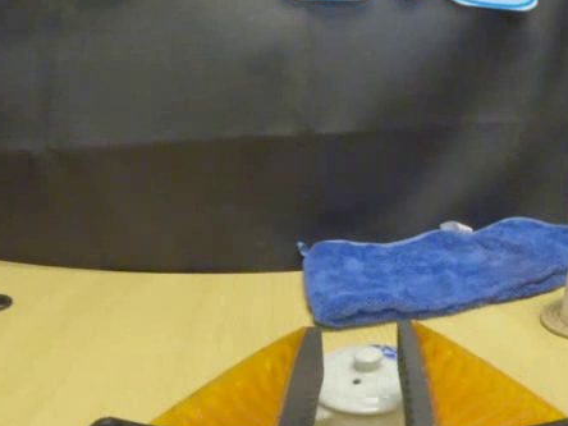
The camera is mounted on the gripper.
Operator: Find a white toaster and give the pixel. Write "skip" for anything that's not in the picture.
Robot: skip
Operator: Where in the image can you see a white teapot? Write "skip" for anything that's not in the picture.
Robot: 357,417
